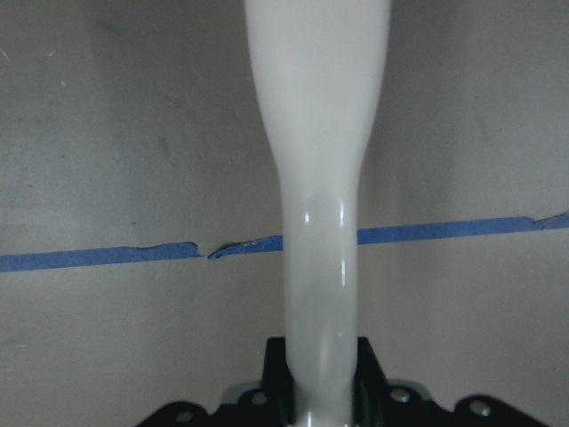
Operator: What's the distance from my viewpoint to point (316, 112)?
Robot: Approx. 11.9 centimetres
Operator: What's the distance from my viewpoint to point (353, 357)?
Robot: Approx. 13.6 centimetres
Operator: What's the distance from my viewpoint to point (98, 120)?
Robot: Approx. 19.9 centimetres
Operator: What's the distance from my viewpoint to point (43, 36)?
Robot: Approx. 18.2 centimetres
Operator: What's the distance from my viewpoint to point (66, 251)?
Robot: Approx. 22.6 centimetres
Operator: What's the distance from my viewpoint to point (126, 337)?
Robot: Approx. 25.3 centimetres
